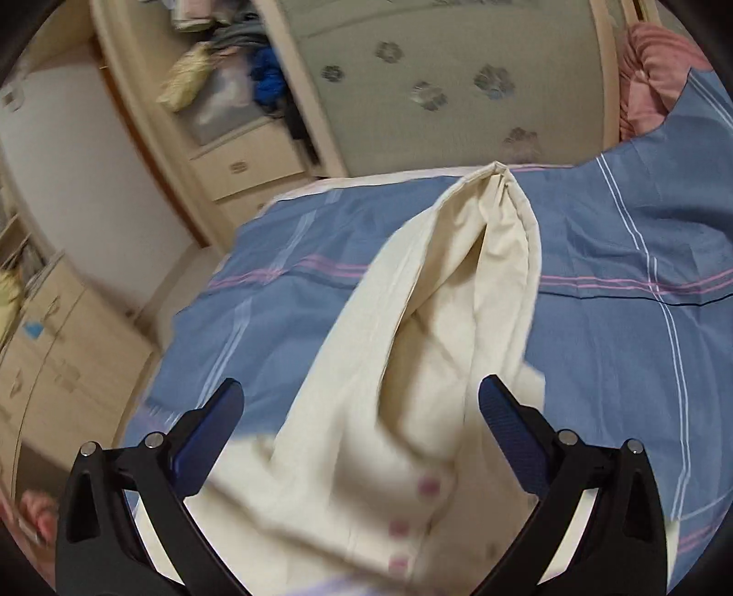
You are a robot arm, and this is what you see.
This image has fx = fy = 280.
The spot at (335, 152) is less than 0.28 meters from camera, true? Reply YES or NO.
NO
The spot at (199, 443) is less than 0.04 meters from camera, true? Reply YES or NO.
NO
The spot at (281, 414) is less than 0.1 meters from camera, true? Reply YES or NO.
NO
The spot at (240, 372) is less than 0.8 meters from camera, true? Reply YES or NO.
YES
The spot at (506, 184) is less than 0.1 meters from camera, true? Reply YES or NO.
NO
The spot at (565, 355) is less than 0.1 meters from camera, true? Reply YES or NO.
NO
